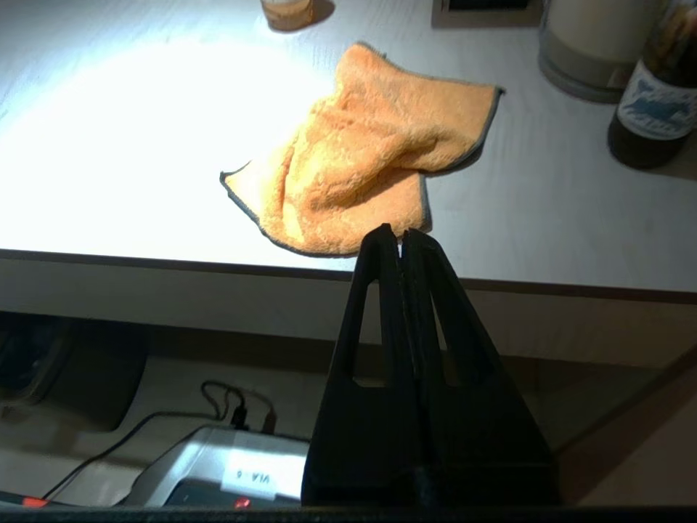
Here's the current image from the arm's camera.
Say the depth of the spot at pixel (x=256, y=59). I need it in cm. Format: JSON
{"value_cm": 58.8}
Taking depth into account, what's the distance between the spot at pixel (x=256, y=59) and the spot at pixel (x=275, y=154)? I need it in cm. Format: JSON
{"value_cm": 17.7}
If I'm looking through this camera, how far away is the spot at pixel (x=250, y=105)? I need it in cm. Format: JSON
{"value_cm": 54.1}
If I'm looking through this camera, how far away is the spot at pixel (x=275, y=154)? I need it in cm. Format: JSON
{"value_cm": 48.9}
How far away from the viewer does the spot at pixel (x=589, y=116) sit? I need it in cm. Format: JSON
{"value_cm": 46.4}
